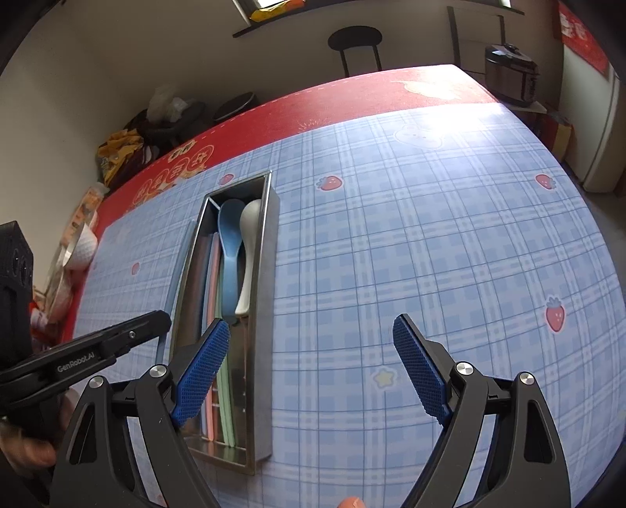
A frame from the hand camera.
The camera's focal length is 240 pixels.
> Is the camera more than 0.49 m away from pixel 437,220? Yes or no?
No
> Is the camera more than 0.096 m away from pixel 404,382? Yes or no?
Yes
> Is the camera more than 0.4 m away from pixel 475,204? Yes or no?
No
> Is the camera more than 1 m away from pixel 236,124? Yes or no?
No
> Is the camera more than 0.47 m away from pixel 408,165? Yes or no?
No
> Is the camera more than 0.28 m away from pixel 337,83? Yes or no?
Yes
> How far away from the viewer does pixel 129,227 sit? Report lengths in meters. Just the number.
0.433
